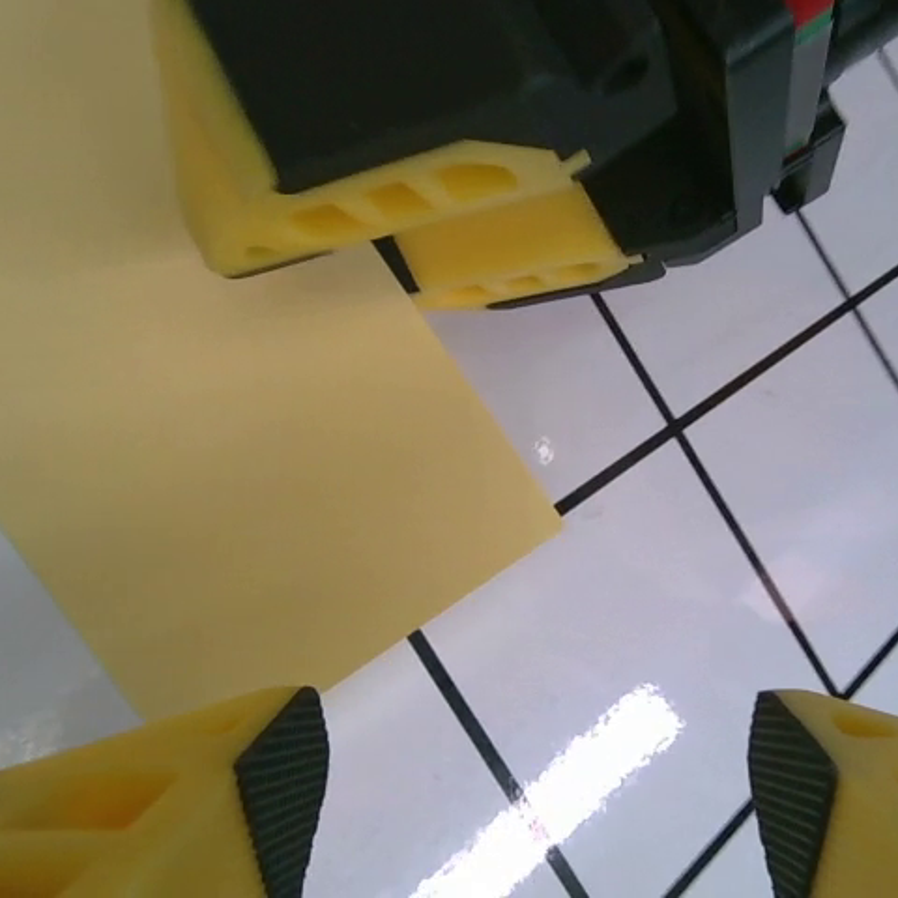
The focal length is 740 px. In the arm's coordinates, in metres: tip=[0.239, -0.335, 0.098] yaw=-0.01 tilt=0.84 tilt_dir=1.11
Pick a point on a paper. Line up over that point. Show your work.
Paper: pixel (251, 477)
Going straight down, the gripper lands at: (367, 694)
Gap right in the picture ≈ -0.031 m
Gap up in the picture ≈ 0.046 m
Picture right, in the arm's axes = (cos(yaw), sin(yaw)) = (cos(-0.01), sin(-0.01)) = (1.000, -0.010)
Picture up, in the arm's axes = (-sin(yaw), cos(yaw)) = (0.010, 1.000)
Move = gap right * picture right + gap up * picture up = -0.031 * (1.000, -0.010) + 0.046 * (0.010, 1.000) = (-0.031, 0.046) m
New position = tip + move = (0.239, -0.335) + (-0.031, 0.046) = (0.208, -0.289) m
Length of the move = sqrt((-0.031)^2 + 0.046^2) = 0.055 m
Lined up before moving (within 0.02 m)? 0.055 >= 0.02, so no
